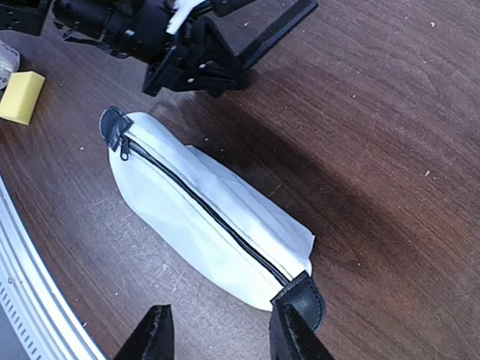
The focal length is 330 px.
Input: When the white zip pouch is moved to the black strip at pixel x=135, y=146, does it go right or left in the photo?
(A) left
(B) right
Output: A
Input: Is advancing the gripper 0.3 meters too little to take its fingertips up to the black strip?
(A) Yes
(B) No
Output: B
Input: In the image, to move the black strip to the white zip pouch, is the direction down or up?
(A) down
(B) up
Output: A
